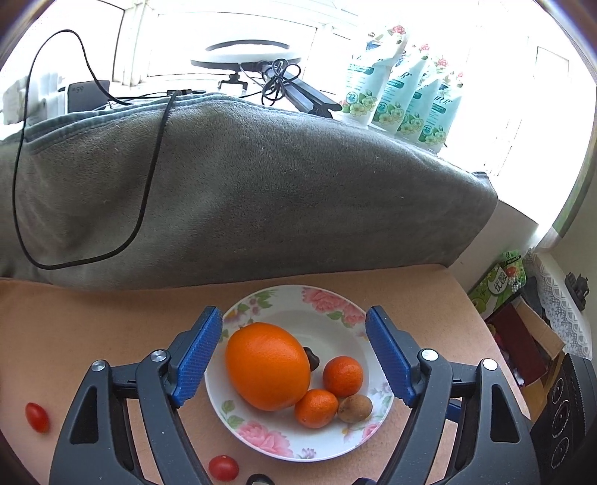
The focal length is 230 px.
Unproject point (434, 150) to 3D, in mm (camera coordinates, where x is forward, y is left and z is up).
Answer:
(394, -302, 209)

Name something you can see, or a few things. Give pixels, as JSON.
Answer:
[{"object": "oval cherry tomato", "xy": [223, 467]}]

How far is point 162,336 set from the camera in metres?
0.192

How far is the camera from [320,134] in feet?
0.542

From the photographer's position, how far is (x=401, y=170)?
20.2 centimetres

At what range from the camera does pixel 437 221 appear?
278 mm

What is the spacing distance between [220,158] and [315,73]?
87.3cm

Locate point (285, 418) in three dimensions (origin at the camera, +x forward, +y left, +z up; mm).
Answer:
(160, 8, -149)

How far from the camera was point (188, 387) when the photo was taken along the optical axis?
0.218 feet

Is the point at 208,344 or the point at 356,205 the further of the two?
the point at 356,205

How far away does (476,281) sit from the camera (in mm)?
589

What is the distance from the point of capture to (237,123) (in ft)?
0.468

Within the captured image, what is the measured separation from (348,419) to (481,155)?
61.7cm

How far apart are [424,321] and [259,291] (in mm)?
237

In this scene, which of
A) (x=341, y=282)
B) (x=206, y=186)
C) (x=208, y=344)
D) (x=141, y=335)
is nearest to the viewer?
(x=208, y=344)

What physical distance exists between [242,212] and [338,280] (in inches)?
6.67

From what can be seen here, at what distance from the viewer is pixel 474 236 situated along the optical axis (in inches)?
13.22

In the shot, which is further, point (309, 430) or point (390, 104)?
point (390, 104)
